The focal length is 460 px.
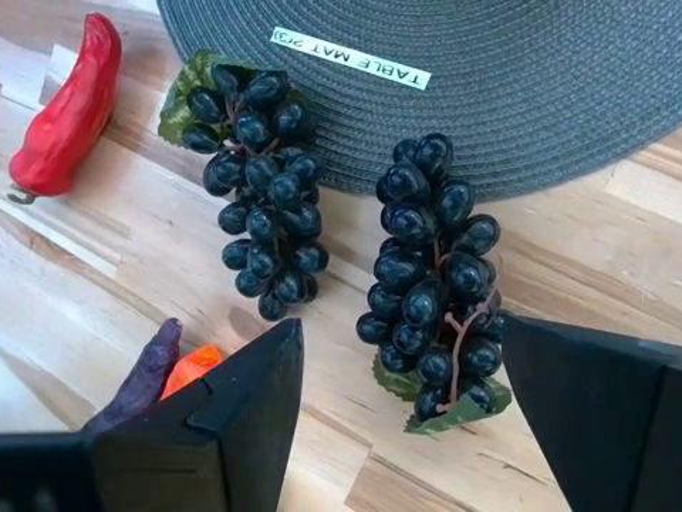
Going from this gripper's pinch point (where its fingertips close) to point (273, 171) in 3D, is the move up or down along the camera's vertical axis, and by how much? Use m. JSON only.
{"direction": "up", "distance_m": 0.061}

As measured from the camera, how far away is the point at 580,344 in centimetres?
7.9

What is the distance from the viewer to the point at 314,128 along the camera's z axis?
0.251 m

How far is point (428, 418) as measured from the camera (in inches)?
8.08

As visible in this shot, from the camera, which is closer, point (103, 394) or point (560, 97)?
point (560, 97)

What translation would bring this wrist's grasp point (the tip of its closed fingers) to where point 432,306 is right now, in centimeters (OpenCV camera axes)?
(2.3, 0.2, 8.2)

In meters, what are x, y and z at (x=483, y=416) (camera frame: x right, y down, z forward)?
(0.062, 0.069, 0.195)

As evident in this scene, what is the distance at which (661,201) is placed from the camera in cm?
20.7

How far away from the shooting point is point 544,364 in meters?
0.084

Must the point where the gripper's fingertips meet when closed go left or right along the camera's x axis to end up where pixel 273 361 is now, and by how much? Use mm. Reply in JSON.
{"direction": "left", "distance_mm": 27}

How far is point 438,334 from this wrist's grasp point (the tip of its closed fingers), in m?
0.096

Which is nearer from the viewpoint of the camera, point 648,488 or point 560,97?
point 648,488

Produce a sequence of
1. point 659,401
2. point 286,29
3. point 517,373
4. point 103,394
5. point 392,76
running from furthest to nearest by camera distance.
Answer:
point 103,394
point 286,29
point 392,76
point 517,373
point 659,401

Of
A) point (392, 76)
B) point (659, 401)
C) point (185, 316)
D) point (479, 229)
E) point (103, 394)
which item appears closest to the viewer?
point (659, 401)

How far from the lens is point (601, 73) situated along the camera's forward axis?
212 mm

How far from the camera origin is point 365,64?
0.252 m

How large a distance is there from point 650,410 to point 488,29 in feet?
0.721

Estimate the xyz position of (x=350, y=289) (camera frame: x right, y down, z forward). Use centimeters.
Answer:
(0.6, 1.9, 26.5)

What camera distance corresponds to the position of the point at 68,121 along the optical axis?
30.1 cm

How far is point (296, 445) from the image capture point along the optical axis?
283 mm

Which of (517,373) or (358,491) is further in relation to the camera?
(358,491)

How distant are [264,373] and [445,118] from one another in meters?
0.198

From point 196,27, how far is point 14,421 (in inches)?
13.15

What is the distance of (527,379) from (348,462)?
207mm

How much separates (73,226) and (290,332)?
12.13 inches

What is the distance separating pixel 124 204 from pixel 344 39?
0.185 m

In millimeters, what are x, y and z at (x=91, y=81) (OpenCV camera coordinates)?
(-156, -109, 296)
